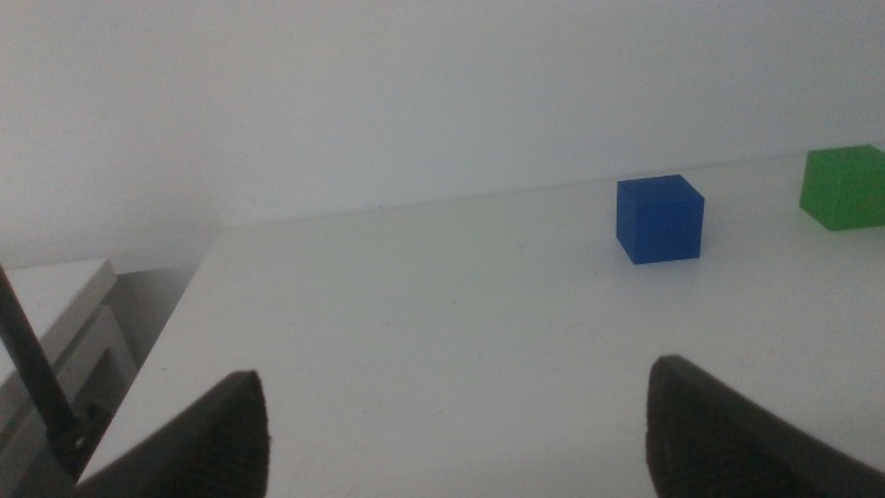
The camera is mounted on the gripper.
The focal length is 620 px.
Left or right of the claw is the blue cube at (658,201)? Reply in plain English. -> I'd say right.
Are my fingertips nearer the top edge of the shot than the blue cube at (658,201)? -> No.
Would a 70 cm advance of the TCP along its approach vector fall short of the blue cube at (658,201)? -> no
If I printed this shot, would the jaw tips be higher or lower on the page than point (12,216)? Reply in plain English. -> In the shot, the jaw tips appear lower than point (12,216).
